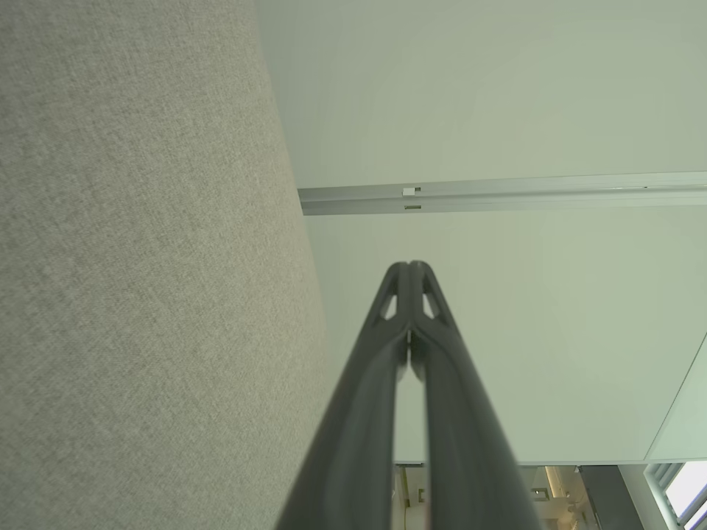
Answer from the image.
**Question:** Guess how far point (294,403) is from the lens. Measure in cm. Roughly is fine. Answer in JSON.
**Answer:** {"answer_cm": 38}

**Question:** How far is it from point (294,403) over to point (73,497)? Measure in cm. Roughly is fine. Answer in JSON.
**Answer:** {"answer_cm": 24}

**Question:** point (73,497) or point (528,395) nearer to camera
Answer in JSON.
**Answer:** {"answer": "point (73,497)"}

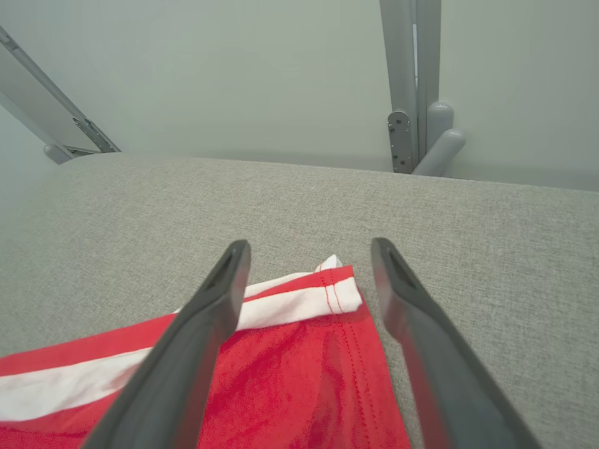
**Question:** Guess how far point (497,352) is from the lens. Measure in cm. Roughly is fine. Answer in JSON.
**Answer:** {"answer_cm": 16}

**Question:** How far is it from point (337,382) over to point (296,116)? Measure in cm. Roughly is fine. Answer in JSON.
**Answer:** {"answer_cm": 54}

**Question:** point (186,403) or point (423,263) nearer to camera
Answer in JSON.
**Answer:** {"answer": "point (186,403)"}

